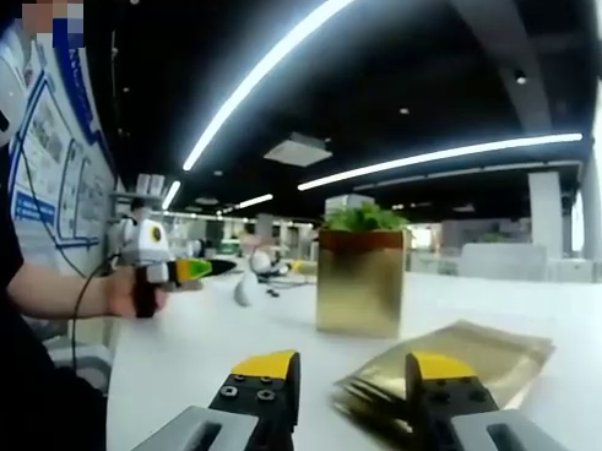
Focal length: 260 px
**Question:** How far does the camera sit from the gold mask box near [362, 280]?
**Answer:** about 13in

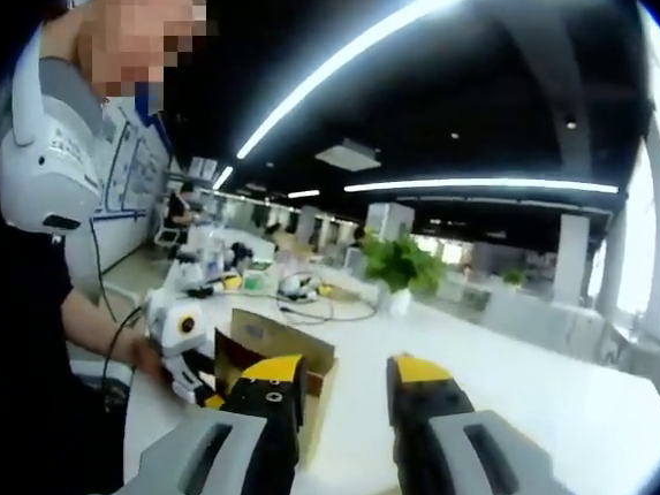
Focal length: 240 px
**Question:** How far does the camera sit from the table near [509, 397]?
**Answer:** about 14in

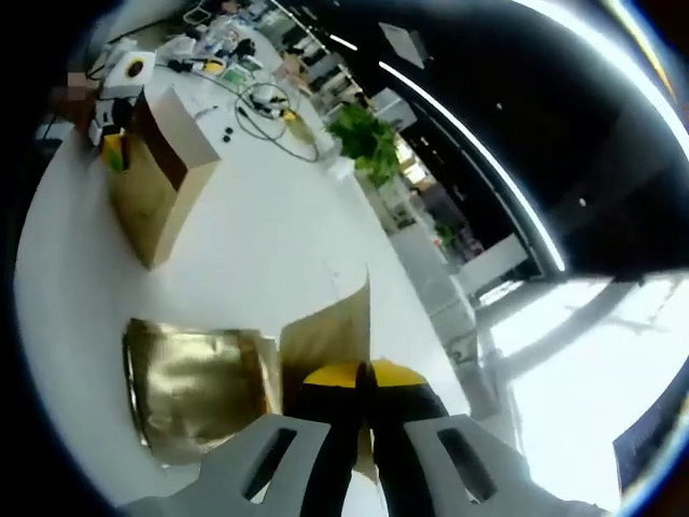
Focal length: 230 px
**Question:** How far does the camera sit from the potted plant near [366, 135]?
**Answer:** about 30in

